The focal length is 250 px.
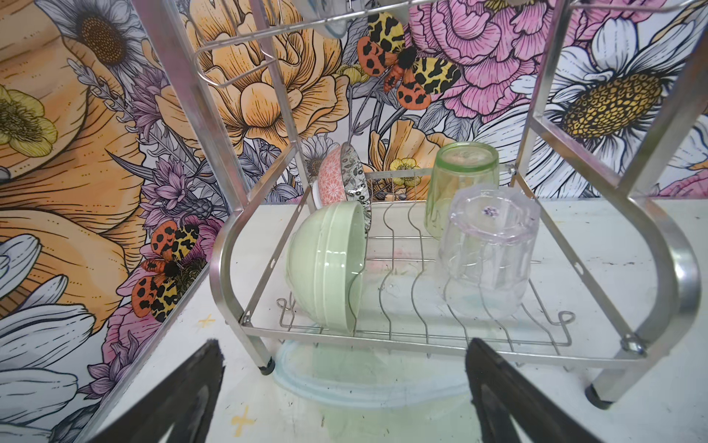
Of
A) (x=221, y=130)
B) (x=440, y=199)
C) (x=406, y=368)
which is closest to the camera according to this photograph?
(x=221, y=130)

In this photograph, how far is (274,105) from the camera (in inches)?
17.48

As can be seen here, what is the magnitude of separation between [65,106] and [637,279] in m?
0.68

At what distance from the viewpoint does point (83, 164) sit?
0.30 meters

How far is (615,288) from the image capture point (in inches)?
11.14

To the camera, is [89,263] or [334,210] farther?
[89,263]

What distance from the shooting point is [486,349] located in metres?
0.09

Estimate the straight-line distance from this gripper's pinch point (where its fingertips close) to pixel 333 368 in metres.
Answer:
0.20

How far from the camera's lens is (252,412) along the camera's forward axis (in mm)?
242

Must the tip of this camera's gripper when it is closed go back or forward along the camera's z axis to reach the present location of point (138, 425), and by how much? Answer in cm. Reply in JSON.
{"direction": "back", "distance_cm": 3.7}

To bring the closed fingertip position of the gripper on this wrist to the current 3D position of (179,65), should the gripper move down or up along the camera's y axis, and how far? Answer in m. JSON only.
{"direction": "up", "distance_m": 0.147}

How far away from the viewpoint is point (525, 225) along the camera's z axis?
19.1 centimetres

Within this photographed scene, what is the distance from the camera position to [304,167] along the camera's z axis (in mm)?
384

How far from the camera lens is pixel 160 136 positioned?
0.39 meters

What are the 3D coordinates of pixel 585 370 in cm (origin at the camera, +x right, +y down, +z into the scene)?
(22.2, 13.6, 23.0)

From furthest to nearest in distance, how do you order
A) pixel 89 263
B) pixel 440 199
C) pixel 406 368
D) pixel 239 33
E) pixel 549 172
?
pixel 549 172, pixel 239 33, pixel 89 263, pixel 440 199, pixel 406 368

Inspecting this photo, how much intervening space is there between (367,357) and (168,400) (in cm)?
23.5

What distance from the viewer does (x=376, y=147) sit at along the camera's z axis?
452mm

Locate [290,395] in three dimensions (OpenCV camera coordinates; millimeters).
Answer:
(-55, 171, 249)

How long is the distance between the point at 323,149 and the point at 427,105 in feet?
0.64

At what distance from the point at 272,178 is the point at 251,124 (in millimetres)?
243

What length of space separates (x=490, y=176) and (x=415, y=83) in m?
0.20

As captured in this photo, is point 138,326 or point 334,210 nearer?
point 334,210

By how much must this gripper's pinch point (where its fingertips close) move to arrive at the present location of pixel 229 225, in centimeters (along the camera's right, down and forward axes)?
(-10.3, -4.1, 12.9)

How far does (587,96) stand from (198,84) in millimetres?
483

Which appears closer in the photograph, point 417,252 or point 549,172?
point 417,252

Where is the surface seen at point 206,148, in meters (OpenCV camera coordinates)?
(-0.114, -0.050, 0.206)
